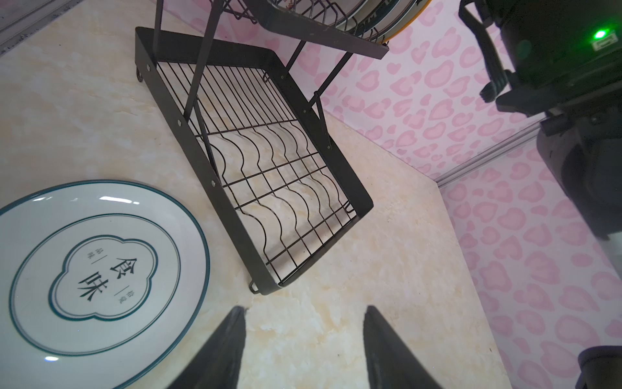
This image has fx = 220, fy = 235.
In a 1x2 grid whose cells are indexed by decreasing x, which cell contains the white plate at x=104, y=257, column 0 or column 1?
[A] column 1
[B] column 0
A
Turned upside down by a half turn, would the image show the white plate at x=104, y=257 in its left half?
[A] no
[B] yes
A
